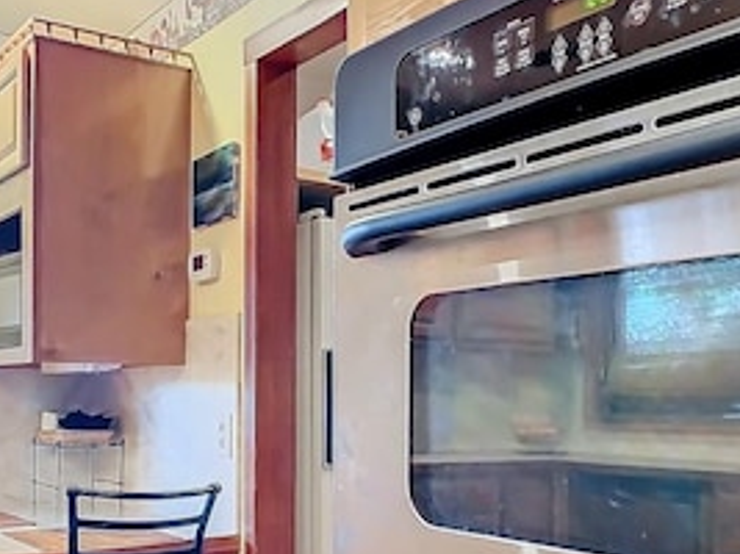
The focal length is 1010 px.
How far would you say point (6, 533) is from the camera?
2.84 metres

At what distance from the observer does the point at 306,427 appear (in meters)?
2.91

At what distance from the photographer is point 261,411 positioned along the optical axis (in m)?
2.60

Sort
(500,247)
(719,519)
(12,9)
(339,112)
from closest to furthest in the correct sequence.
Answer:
(719,519) → (500,247) → (339,112) → (12,9)

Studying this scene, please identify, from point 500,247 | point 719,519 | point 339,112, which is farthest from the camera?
point 339,112

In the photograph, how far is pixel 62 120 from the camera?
2.76 m

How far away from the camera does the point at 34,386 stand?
11.1 feet

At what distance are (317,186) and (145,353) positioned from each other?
0.74 m

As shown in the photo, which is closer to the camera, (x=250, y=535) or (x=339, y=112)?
(x=339, y=112)

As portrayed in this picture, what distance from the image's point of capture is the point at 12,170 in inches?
109

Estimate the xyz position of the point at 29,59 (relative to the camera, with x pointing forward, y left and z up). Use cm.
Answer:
(275, 92, 58)

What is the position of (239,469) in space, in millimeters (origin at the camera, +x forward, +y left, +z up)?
(2637, 350, -517)

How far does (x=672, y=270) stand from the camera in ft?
2.40

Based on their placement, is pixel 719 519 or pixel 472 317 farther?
pixel 472 317

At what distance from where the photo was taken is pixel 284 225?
270 cm

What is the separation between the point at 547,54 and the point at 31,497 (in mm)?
2918

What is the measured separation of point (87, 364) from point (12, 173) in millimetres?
568

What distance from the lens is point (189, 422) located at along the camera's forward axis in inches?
112

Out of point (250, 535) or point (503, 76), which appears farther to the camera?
point (250, 535)

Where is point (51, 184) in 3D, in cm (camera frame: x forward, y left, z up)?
(271, 86, 24)

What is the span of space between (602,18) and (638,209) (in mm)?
152

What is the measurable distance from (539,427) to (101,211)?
217 centimetres

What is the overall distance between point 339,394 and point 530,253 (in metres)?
0.28
